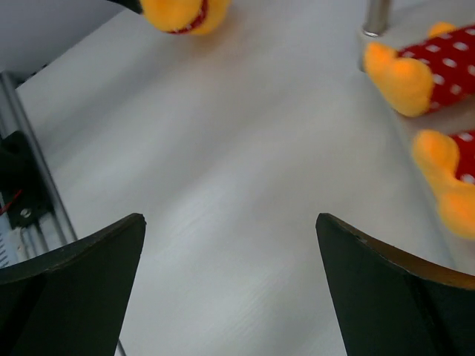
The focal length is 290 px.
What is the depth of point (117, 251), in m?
0.115
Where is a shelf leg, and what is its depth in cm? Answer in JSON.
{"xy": [378, 18], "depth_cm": 33.1}
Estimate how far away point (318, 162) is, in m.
0.376
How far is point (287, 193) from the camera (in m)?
0.370
